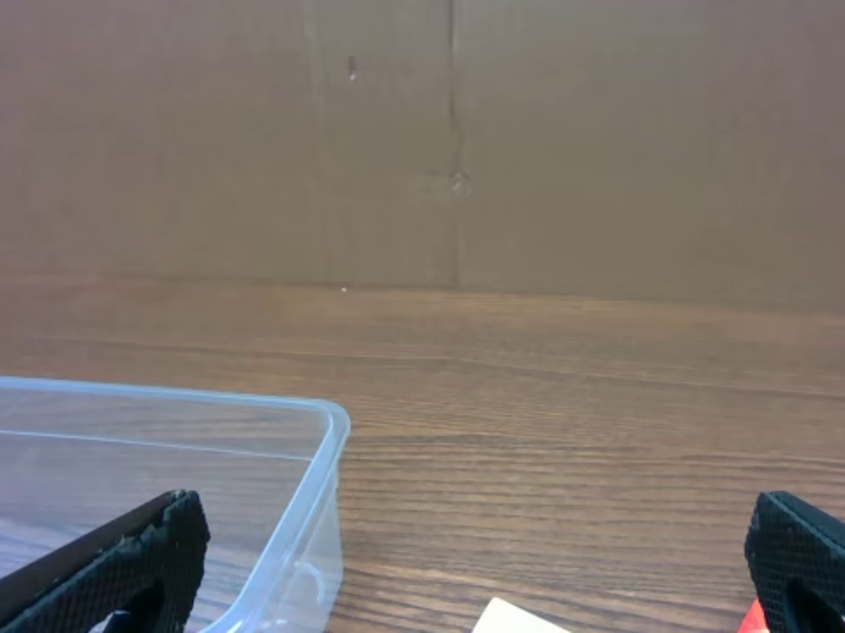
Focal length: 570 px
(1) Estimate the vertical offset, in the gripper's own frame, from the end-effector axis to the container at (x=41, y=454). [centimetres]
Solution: 14.9 cm down.
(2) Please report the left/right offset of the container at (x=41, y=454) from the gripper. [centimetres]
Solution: 26.0 cm left.
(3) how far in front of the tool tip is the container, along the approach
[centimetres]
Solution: Approximately 20.3 cm.
